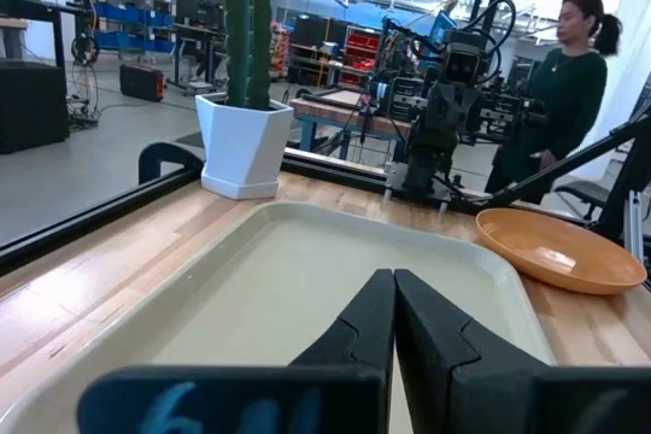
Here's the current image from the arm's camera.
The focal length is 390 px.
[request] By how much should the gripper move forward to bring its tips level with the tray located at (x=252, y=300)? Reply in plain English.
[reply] The axial distance from the jaws to the tray located at (x=252, y=300) is 23.4 cm.
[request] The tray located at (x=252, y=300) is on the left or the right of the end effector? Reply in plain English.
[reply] Aligning the TCP with the tray located at (x=252, y=300) requires a shift to the left.
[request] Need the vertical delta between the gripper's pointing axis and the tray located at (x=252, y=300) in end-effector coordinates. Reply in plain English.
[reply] The up/down move of the end effector in its own frame that lines it up with the tray located at (x=252, y=300) is 14.8 cm down.
